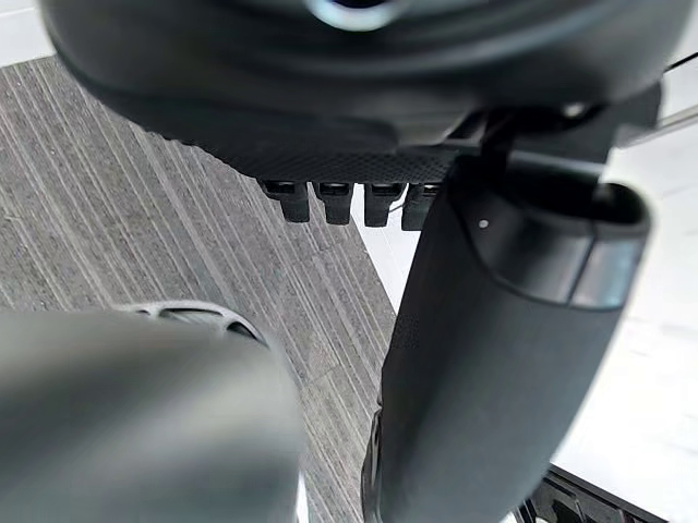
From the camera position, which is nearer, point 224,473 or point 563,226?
point 563,226

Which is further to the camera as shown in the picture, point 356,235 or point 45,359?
point 356,235

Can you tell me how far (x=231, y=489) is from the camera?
0.101 meters

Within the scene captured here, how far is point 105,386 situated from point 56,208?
1.875 ft

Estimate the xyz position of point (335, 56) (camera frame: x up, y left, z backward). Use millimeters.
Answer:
(27, 4, -39)

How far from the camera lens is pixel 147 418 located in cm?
6.5

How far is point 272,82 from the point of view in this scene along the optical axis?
0.139 feet

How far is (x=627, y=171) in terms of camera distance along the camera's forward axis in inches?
8.92

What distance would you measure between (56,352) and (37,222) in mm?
528

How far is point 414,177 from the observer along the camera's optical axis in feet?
0.275

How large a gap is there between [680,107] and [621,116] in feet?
0.701

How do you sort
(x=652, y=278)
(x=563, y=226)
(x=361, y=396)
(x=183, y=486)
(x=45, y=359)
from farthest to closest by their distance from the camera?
(x=361, y=396) > (x=652, y=278) > (x=45, y=359) > (x=183, y=486) > (x=563, y=226)

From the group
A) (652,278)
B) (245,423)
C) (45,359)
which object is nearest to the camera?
(45,359)

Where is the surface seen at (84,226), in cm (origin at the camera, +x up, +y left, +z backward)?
(7.6, 41.1, -47.5)

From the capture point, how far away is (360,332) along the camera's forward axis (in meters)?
0.636

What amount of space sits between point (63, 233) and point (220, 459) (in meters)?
0.546

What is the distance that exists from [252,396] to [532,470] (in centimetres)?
13.1

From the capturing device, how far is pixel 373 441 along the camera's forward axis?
0.222 feet

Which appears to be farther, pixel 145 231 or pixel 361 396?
pixel 361 396

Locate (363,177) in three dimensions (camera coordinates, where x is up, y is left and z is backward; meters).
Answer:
(0.027, 0.000, -0.086)

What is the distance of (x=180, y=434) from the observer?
6.7 centimetres

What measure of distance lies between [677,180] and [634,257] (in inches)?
9.50

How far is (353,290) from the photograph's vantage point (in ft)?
2.078
